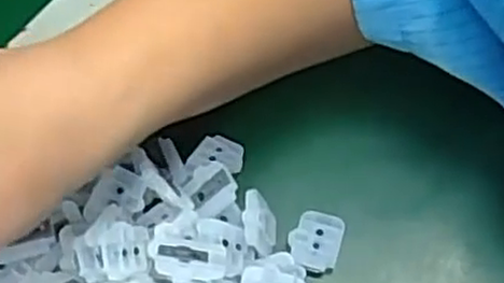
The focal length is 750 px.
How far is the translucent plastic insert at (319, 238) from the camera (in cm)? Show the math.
Endpoints: (316, 211), (316, 274)
True size ~ 2.2 cm
Size in pixels = 274 - 211 = 63 px
Depth = focal length * true size / size in pixels = 750 * 2.2 / 63 = 26.2 cm
